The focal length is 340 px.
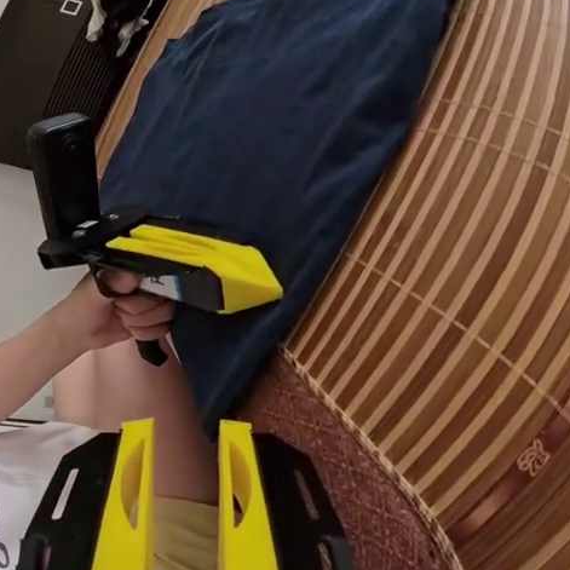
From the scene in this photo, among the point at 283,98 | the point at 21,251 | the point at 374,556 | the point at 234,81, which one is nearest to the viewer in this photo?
the point at 374,556

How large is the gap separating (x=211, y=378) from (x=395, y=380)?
12.6 cm

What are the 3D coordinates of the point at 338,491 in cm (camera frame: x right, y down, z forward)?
(3.3, 10.1, 15.3)

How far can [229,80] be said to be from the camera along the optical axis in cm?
37.8

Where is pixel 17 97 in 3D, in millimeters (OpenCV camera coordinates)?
(-1097, -968, 1157)

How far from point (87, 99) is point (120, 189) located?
1173 millimetres

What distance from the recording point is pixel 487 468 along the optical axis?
0.116 metres

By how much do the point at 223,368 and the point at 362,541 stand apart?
0.136 m

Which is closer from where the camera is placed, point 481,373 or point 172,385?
point 481,373

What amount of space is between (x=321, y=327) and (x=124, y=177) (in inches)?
21.93

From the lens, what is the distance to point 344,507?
147mm

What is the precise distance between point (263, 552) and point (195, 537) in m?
0.469

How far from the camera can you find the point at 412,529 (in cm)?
12.1

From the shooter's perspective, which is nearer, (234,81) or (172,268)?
(172,268)

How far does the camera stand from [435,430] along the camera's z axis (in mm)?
137

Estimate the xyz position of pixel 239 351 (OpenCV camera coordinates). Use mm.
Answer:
(-29, 41, 211)

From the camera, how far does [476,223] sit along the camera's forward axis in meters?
0.156

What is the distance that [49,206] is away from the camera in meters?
0.202

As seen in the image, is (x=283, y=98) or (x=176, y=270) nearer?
(x=176, y=270)

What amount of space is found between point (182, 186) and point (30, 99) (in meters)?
1.483

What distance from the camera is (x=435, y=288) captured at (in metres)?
0.161

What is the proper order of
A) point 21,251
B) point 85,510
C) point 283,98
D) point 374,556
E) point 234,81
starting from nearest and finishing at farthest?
1. point 85,510
2. point 374,556
3. point 283,98
4. point 234,81
5. point 21,251

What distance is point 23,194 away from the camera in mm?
1347
